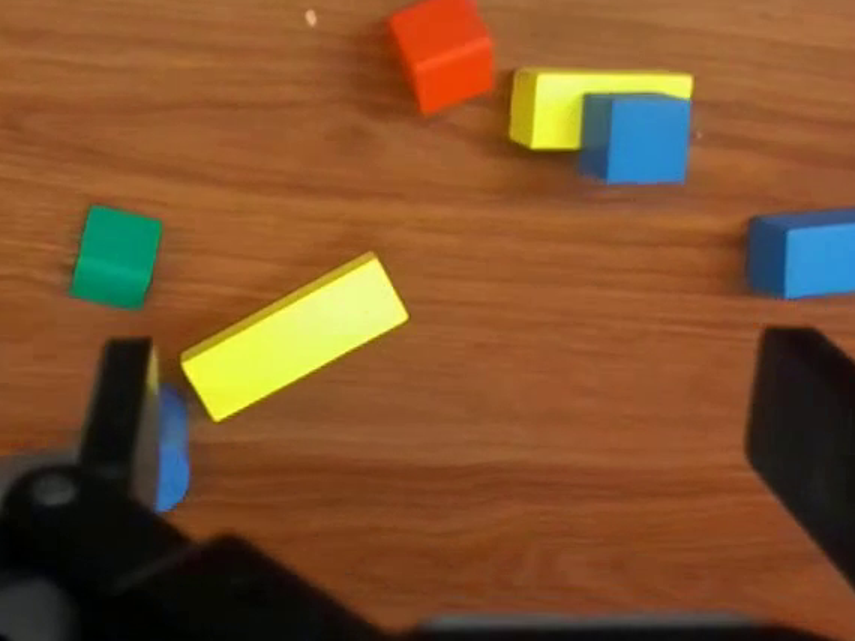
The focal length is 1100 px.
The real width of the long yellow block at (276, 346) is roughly 3 centimeters.
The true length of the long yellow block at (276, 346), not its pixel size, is 9 centimeters.
